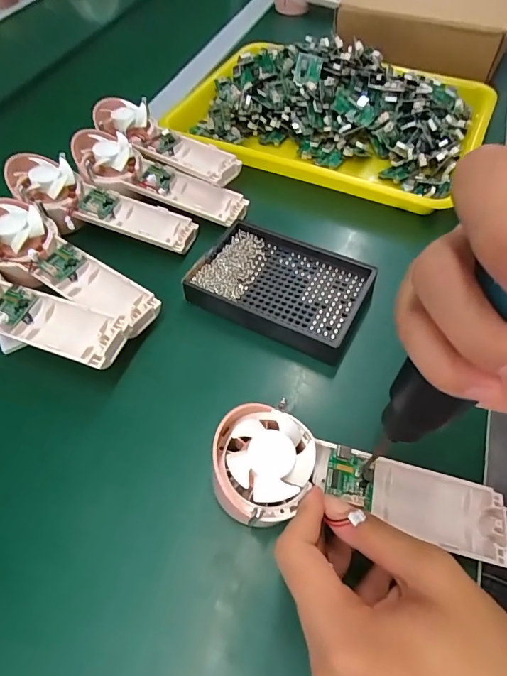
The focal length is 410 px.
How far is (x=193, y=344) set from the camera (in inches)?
13.15

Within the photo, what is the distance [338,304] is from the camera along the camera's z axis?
1.079 ft

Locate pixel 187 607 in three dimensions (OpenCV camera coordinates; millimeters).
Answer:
(-39, 160, 243)

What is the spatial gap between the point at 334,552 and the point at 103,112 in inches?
17.91

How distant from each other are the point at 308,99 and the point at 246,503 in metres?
0.431

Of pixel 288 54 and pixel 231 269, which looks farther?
pixel 288 54

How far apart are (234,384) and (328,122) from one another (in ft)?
1.053

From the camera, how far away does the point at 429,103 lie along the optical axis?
437 millimetres

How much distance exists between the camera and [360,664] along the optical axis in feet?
0.509

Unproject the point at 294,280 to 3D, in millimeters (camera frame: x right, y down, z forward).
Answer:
(34, -49, 344)

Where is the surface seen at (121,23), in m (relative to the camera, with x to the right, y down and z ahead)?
(-0.236, -0.563, 0.730)

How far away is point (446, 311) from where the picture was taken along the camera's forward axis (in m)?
0.135

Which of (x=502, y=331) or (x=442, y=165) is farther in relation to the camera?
(x=442, y=165)

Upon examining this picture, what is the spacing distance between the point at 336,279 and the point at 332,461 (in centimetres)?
16.0

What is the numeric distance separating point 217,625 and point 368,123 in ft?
1.550

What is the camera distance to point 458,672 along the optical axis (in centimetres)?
15.1

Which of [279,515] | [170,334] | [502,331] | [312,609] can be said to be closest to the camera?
[502,331]

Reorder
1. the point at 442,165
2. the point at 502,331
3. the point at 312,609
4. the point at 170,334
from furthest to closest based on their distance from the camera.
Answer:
the point at 442,165, the point at 170,334, the point at 312,609, the point at 502,331

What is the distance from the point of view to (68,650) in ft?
0.728

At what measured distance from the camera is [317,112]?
45.2cm

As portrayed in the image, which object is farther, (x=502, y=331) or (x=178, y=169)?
(x=178, y=169)

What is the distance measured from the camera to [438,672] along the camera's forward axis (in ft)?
0.498

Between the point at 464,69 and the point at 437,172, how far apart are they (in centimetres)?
22.5
